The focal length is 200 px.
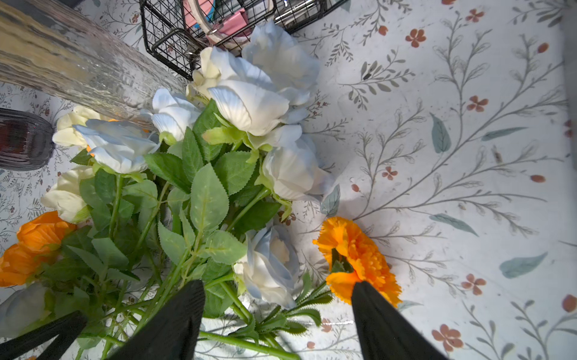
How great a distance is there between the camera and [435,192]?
7.09 inches

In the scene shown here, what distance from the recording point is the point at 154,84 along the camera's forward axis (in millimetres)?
235

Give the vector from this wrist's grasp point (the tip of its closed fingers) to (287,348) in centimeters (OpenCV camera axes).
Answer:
(0.8, 11.6, 11.5)

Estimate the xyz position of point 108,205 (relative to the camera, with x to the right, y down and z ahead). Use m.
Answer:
(-0.218, 0.035, 0.257)

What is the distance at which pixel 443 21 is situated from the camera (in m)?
0.190

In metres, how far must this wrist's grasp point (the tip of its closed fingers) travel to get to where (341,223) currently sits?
0.101

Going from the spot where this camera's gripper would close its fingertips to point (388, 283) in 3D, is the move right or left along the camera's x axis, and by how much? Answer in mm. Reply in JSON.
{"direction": "right", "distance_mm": 82}

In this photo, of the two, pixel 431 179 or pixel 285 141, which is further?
pixel 431 179

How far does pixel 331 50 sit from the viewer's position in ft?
0.732

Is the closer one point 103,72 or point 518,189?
point 518,189

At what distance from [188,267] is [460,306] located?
0.243m

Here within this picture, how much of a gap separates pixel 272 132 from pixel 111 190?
0.732ft

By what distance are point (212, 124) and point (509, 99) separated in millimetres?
254

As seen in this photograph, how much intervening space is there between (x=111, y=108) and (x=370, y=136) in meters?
0.267

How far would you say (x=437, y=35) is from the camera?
19.1 centimetres

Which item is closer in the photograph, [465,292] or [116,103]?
[465,292]

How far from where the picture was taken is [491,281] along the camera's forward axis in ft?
0.532

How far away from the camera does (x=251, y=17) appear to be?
0.843 ft

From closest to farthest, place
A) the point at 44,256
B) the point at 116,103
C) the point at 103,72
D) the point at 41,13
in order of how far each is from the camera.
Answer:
the point at 41,13 → the point at 103,72 → the point at 116,103 → the point at 44,256

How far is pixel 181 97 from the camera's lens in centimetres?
21.0

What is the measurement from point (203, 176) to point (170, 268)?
0.165m

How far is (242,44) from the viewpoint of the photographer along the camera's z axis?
0.242 meters

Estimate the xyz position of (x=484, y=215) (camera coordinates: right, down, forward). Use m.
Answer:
(0.170, 0.031, 0.167)

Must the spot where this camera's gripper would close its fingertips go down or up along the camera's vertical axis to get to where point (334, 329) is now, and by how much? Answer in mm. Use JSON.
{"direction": "down", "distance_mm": 89}

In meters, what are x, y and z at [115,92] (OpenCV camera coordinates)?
(-0.164, -0.078, 0.202)

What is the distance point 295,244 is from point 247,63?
166mm

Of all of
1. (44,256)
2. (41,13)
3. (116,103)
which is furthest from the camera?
(44,256)
